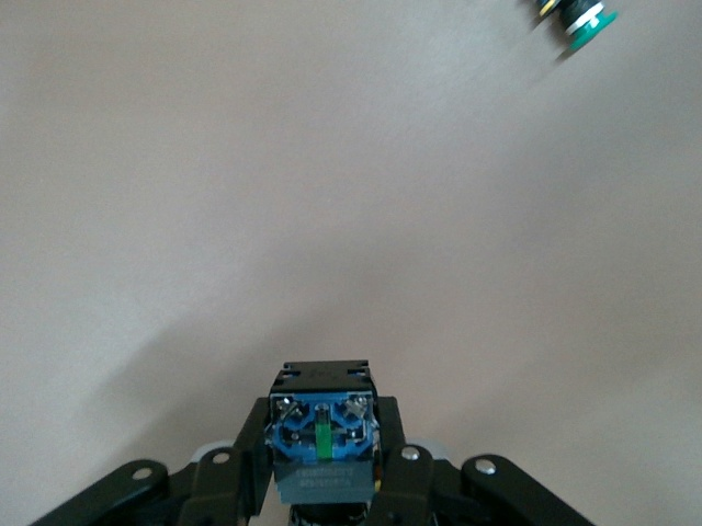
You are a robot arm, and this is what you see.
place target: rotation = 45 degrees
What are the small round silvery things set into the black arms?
Screw or bolt heads
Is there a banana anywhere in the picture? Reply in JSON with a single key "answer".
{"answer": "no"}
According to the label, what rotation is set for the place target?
The place target's rotation is set to 45 degrees.
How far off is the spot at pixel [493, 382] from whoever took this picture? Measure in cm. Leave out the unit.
43.6
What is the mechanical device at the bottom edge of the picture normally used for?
Gripping and picking up objects
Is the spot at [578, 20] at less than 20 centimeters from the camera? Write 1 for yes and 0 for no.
0
